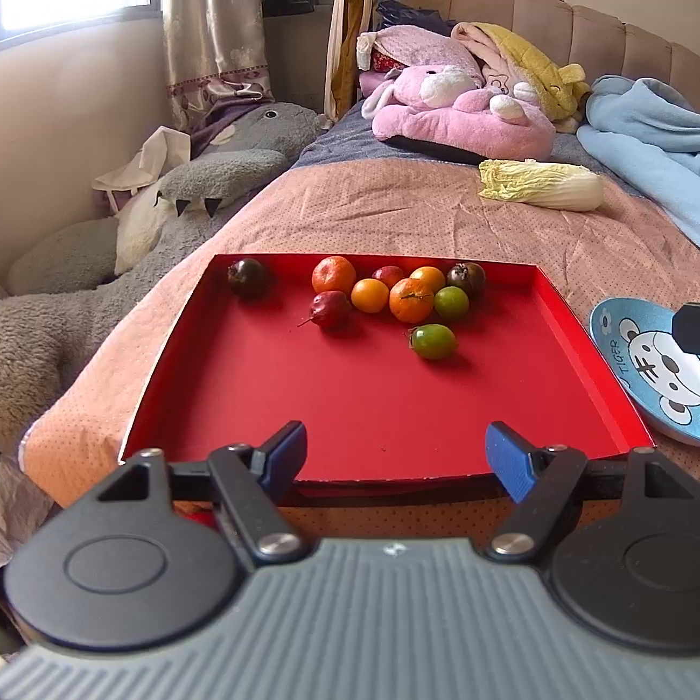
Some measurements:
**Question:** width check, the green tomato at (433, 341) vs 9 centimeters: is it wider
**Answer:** No.

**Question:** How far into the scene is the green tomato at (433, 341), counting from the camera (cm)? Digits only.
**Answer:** 31.0

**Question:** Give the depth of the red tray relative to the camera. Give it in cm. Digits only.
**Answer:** 27.3

